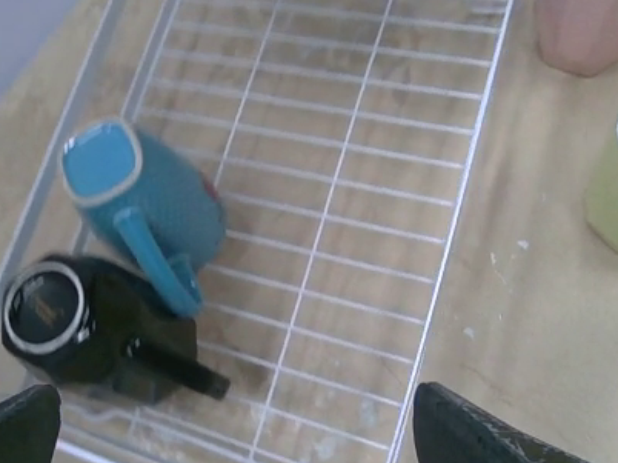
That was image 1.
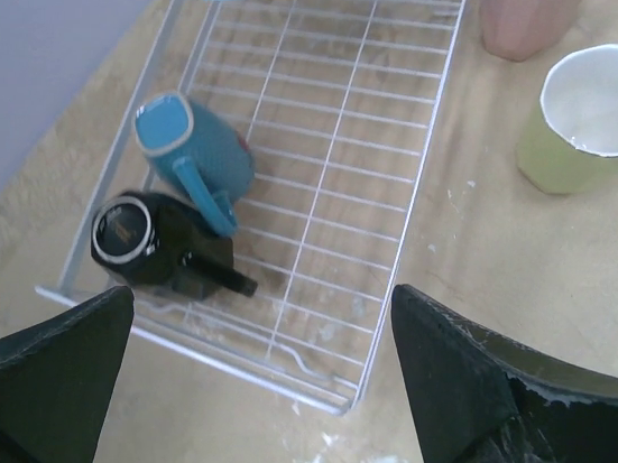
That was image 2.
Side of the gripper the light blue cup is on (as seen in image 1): left
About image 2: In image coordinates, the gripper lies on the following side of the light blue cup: right.
